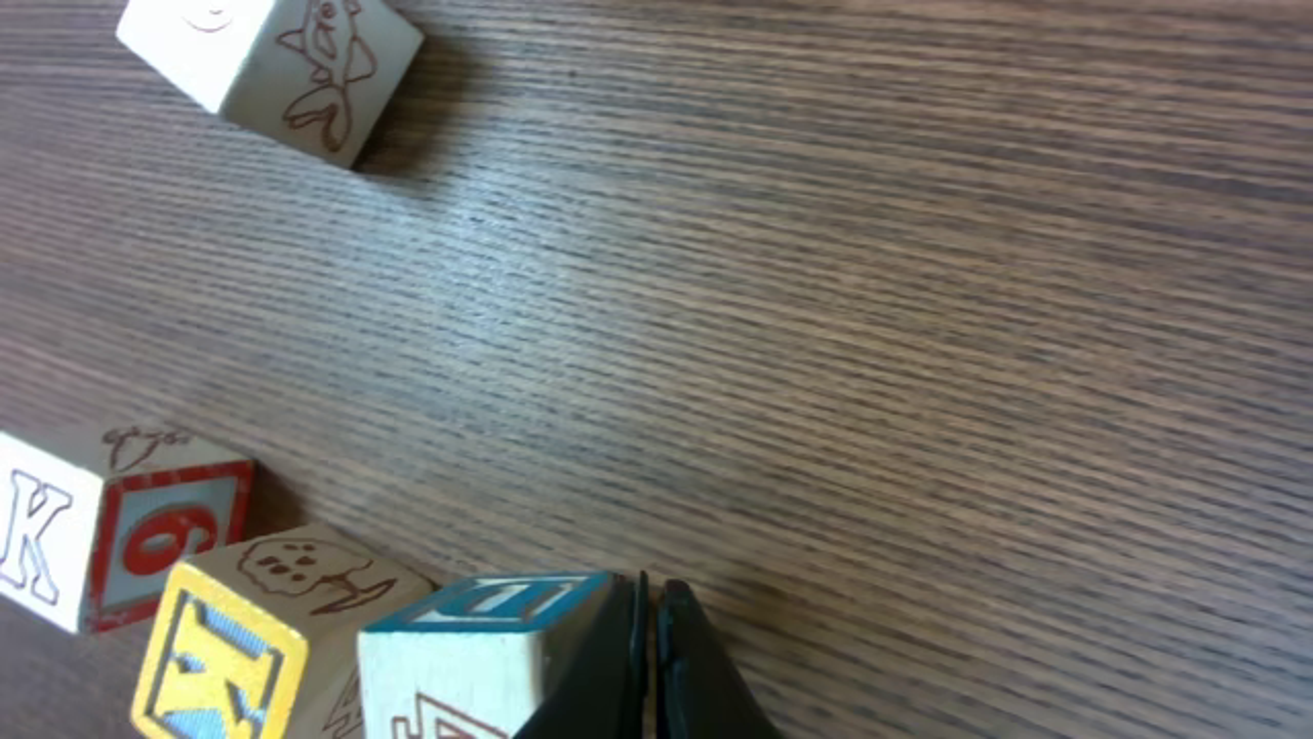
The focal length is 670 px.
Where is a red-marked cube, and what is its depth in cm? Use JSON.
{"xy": [126, 495], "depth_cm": 11.4}
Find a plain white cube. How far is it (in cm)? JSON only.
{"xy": [290, 64], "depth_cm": 10.7}
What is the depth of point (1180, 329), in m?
0.089
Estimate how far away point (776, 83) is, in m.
0.107
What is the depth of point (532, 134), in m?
0.120
